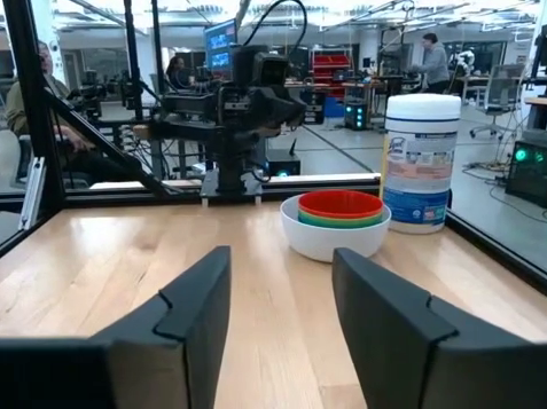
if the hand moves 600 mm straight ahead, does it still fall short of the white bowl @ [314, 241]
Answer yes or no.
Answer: No
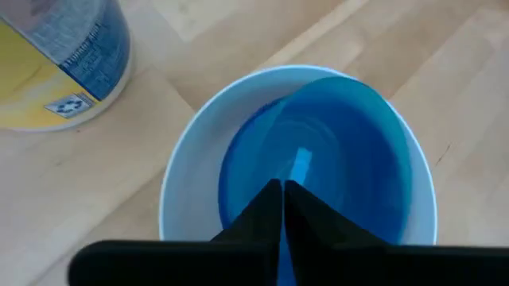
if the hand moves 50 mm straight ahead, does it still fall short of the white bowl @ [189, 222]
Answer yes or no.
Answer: No
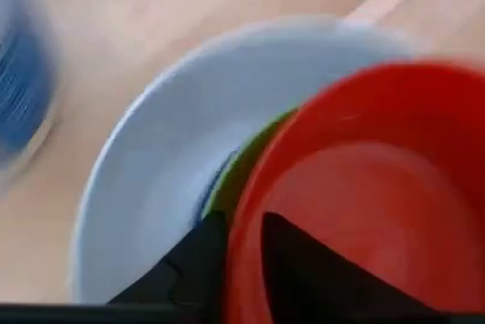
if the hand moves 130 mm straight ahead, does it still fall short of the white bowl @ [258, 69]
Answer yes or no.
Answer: No
